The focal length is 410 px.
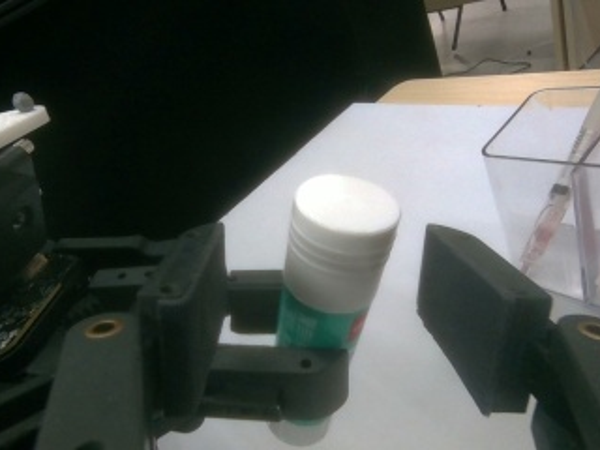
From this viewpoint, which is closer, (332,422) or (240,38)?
(332,422)

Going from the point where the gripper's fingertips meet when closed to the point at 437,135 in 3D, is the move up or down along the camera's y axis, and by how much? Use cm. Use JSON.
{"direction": "up", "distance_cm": 9.9}

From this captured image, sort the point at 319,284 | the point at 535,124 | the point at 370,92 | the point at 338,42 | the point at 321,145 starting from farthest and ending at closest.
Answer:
the point at 370,92 > the point at 338,42 > the point at 321,145 > the point at 535,124 > the point at 319,284

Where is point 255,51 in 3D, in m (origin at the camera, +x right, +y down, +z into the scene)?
(-0.104, -0.409, 0.955)

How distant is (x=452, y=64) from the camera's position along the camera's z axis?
206.6cm

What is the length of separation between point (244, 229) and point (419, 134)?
0.219 meters

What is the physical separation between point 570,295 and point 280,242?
0.249m

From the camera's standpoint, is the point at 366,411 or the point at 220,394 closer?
the point at 220,394

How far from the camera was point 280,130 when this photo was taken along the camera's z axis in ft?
3.336

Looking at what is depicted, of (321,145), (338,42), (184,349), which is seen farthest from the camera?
(338,42)

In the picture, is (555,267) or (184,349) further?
(555,267)

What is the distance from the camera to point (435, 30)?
2.448 m

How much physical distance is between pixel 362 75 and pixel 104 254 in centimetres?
111.7

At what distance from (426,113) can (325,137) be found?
0.436ft

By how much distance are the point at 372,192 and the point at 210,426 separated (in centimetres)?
25.4

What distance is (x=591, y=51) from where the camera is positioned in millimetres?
1586

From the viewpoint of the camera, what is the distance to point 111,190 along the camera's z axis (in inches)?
32.21

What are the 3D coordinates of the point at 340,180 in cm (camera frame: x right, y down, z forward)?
(1.0, -1.1, 9.9)

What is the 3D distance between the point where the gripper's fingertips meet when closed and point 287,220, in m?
0.326

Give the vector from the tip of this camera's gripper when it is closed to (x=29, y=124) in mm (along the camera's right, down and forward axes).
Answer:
(-87, -37, 7)

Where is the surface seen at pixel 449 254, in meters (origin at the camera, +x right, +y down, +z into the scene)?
(0.031, 0.006, 0.087)

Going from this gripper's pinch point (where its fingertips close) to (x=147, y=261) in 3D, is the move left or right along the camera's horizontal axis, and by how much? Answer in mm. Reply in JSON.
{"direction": "left", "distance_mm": 64}

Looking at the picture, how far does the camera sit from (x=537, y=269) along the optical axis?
243mm

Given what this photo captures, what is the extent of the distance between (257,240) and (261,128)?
610 millimetres

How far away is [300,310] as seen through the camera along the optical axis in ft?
0.337

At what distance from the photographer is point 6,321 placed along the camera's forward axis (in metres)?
0.122

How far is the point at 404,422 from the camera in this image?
0.229 meters
